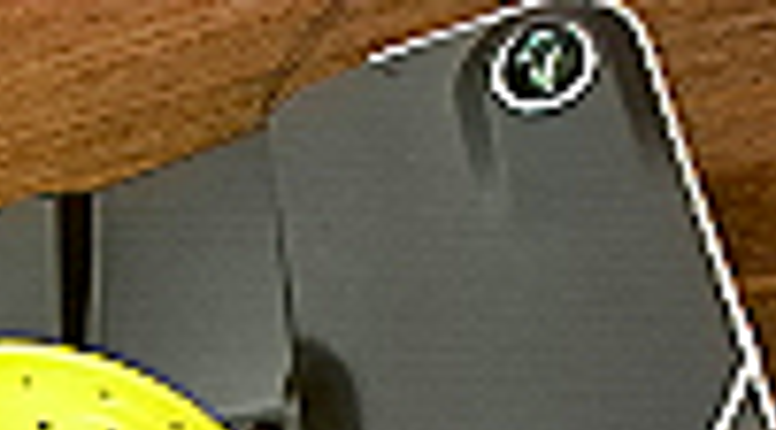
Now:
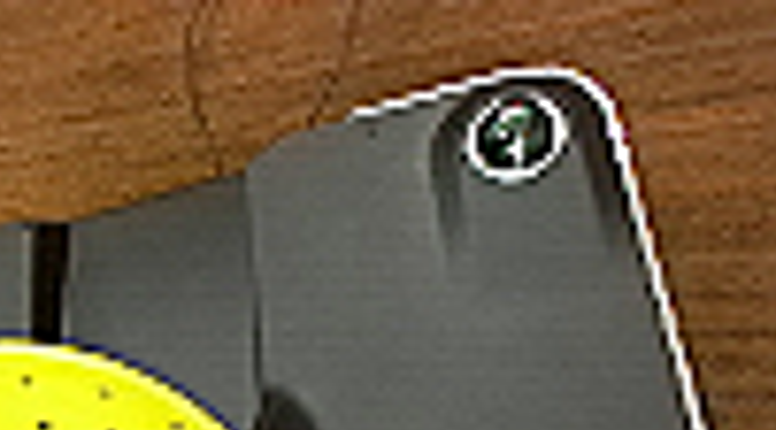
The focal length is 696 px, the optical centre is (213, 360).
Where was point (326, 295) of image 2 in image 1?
[354, 242]
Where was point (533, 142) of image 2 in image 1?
[563, 69]
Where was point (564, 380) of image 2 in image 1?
[604, 311]
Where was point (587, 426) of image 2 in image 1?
[629, 356]
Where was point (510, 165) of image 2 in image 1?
[539, 95]
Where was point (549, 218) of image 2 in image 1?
[582, 147]
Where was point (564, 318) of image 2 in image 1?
[601, 248]
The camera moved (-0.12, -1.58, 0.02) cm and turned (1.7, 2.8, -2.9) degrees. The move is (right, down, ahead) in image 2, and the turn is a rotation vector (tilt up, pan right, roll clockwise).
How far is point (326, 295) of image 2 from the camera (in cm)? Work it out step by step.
In image 1: (354, 242)
Lens distortion: small
With the camera's turn undone = (354, 242) rotated by (-1.7, -2.8, 2.9) degrees = (324, 270)
Parallax in y = 270 - 295 = -25 px
Pixels from centre = 270 - 360 = -90 px
Depth = (focal length × move down - pixels from centre × move ahead) / parallax = (696 × (-1.58) - (-90) × 0.02) / (-25) = (-1099.68 - (-1.8)) / (-25) = -1097.88 / (-25) = 43.9 cm
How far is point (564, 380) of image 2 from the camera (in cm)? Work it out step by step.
In image 1: (604, 311)
Lens distortion: small
With the camera's turn undone = (604, 311) rotated by (-1.7, -2.8, 2.9) degrees = (561, 351)
Parallax in y = 351 - 380 = -29 px
Pixels from centre = 351 - 360 = -9 px
Depth = (focal length × move down - pixels from centre × move ahead) / parallax = (696 × (-1.58) - (-9) × 0.02) / (-29) = (-1099.68 - (-0.18)) / (-29) = -1099.5 / (-29) = 37.9 cm
